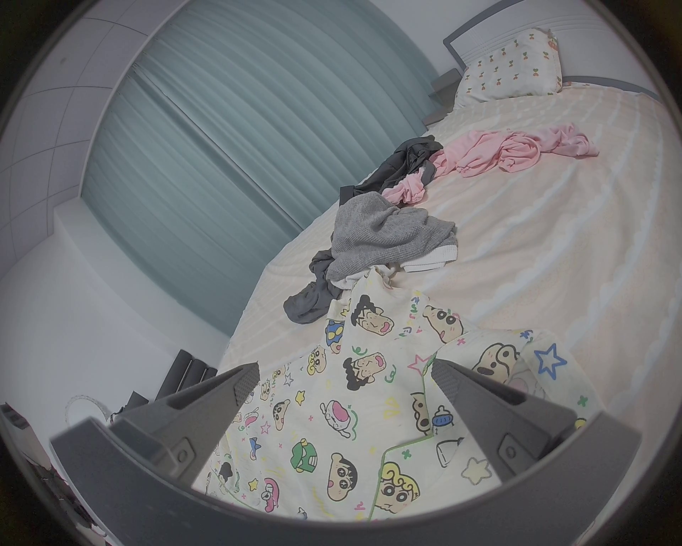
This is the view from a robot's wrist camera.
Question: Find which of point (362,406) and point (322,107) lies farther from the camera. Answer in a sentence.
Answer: When point (362,406) and point (322,107) are compared by camera distance, the farther is point (322,107).

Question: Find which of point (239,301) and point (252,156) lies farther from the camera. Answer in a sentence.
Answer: When point (239,301) and point (252,156) are compared by camera distance, the farther is point (239,301).

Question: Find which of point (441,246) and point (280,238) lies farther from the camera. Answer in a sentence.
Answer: When point (441,246) and point (280,238) are compared by camera distance, the farther is point (280,238).

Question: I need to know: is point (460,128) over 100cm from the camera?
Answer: No.

